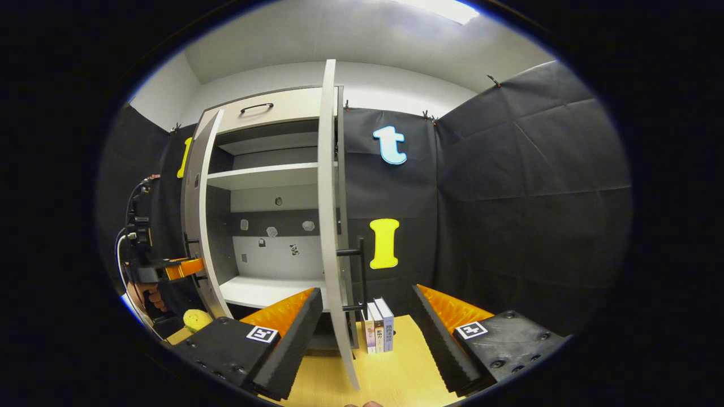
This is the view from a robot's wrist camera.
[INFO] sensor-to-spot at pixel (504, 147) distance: 0.60 m
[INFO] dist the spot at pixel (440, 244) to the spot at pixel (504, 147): 0.74 m
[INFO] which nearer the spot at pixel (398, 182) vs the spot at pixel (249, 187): the spot at pixel (249, 187)
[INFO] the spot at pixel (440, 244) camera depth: 1.03 m
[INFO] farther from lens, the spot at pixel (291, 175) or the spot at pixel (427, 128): the spot at pixel (427, 128)
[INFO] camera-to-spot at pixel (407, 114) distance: 1.11 m
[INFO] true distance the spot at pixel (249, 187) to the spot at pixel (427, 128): 1.19 m
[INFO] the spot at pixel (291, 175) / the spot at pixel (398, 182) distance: 0.66 m
